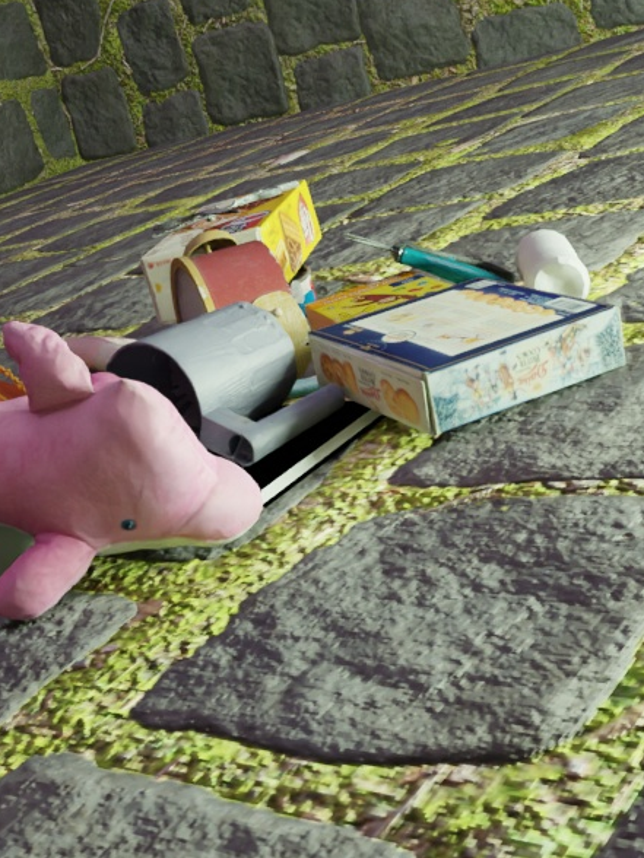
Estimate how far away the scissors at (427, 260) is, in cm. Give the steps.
Edges: (347, 239), (511, 274)
True size parallel to the image plane ≈ 13.4 cm
Apparent size = √((511 - 347)² + (274 - 239)²) = 168 px
Focal length ≈ 1340 px
Depth = focal length · true size / apparent size = 1340 · 13.4 / 168 = 106.9 cm
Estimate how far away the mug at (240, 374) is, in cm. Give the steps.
Edges: (167, 327), (276, 451)
True size parallel to the image plane ≈ 10.6 cm
Apparent size = √((276 - 167)² + (451 - 327)²) = 165 px
Depth = focal length · true size / apparent size = 1340 · 10.6 / 165 = 86.1 cm
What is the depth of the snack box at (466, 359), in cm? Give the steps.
Edges: (344, 391), (618, 307)
True size parallel to the image plane ≈ 18.5 cm
Apparent size = √((618 - 344)² + (391 - 307)²) = 287 px
Depth = focal length · true size / apparent size = 1340 · 18.5 / 287 = 86.4 cm
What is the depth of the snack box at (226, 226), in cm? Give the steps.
Edges: (146, 279), (317, 218)
True size parallel to the image plane ≈ 16.2 cm
Apparent size = √((317 - 146)² + (279 - 218)²) = 182 px
Depth = focal length · true size / apparent size = 1340 · 16.2 / 182 = 119.3 cm
